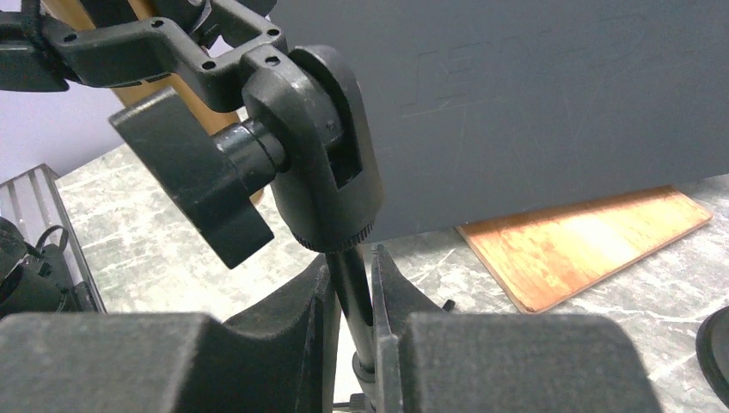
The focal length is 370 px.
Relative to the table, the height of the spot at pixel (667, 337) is 0 cm.
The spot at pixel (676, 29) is 16 cm above the table.
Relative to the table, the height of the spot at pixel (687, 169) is 4 cm.
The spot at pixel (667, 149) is 7 cm above the table.
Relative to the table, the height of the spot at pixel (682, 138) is 7 cm.
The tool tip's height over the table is 22 cm.
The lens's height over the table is 34 cm.
